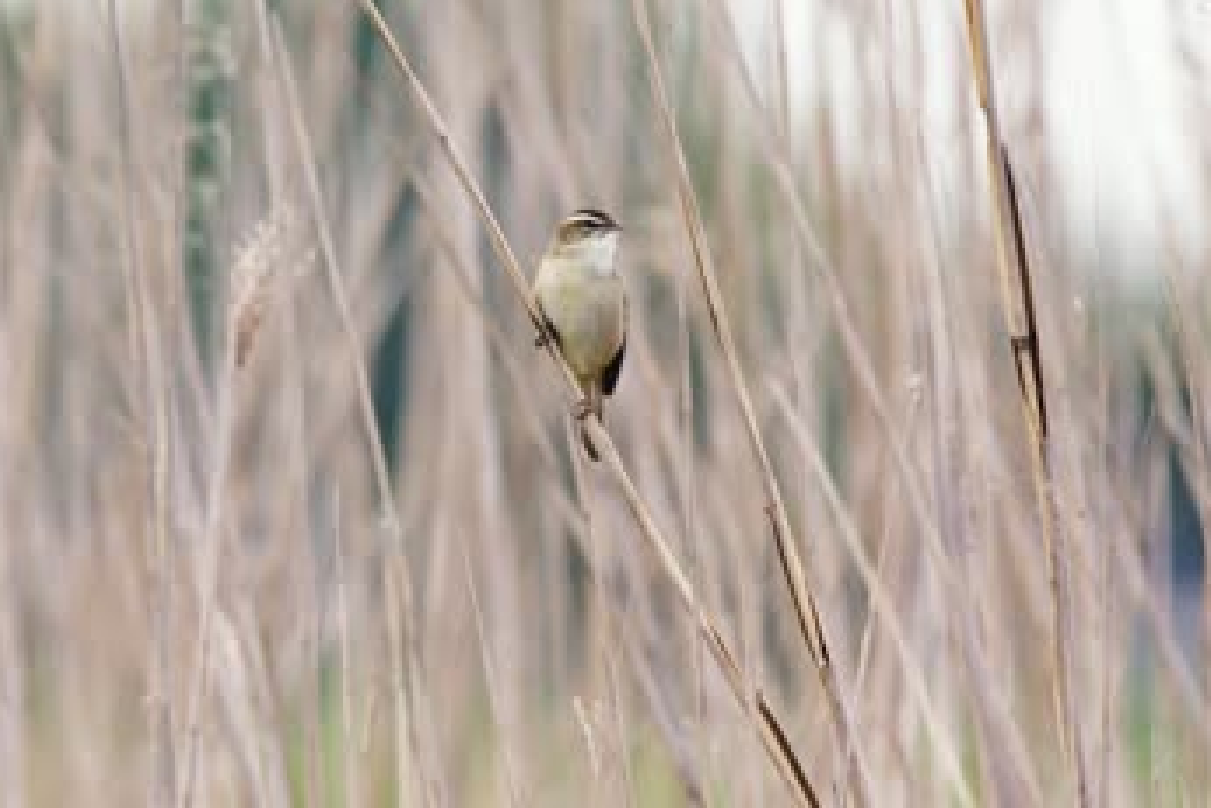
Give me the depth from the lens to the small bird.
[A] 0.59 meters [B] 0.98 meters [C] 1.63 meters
C
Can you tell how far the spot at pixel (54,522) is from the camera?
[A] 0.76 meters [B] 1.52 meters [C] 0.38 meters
B
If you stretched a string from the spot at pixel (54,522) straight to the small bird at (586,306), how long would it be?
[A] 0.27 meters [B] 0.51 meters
A
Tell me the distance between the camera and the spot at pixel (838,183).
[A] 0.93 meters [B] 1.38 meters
B
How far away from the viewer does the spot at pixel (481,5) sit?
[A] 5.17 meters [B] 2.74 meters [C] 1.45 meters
C
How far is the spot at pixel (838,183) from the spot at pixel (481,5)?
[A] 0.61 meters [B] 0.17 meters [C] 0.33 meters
B
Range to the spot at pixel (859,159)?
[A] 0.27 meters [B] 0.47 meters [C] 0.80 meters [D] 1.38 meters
D
